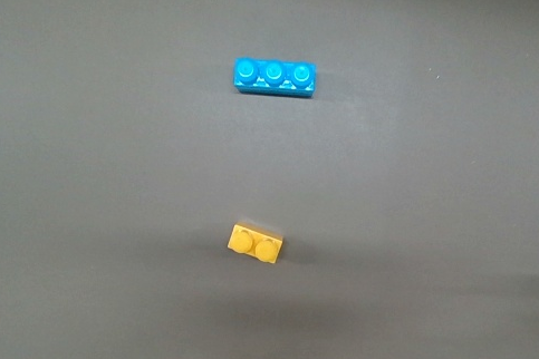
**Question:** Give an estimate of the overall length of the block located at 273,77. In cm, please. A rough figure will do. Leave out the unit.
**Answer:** 9

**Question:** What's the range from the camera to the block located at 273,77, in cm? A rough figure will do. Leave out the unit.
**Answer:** 50

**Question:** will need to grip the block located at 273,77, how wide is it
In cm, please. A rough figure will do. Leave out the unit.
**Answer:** 4

